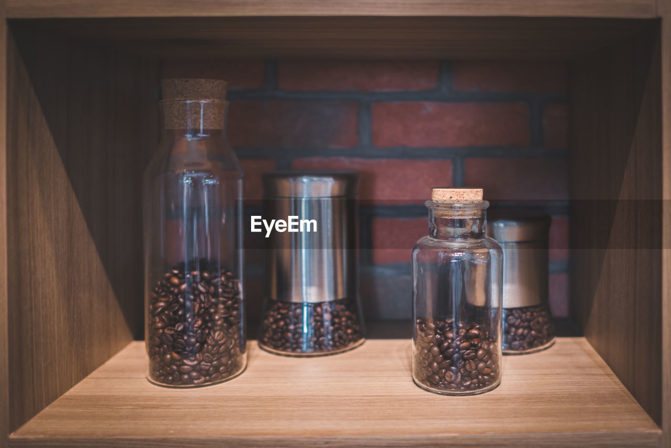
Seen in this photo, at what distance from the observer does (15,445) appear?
0.53 m

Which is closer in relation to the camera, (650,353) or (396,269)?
(650,353)

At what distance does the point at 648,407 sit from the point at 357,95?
59 centimetres

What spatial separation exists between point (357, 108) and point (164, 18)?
40 cm

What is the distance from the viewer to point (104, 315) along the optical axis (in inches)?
28.3

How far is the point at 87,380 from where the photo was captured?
667mm

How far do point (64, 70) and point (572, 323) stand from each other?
80 centimetres

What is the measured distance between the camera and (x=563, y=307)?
2.98ft

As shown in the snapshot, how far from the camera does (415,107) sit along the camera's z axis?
0.88m

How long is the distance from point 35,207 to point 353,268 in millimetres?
401

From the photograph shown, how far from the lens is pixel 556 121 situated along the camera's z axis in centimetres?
89

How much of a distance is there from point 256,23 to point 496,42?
31 centimetres

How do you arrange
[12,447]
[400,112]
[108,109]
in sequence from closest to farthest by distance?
1. [12,447]
2. [108,109]
3. [400,112]

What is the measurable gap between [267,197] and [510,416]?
0.41 metres

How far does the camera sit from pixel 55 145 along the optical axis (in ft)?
1.98

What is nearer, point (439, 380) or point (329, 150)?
point (439, 380)

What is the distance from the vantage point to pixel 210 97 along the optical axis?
2.14 feet

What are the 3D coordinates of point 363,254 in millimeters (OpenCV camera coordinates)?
(47, 52, 909)

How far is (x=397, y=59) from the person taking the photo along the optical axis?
863mm

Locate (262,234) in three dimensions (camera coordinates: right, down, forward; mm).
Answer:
(-117, 17, 881)

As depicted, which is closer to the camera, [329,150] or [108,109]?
[108,109]

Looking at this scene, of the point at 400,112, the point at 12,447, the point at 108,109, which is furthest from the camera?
the point at 400,112

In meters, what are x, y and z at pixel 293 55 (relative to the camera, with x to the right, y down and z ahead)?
(-0.06, -0.25, 0.80)
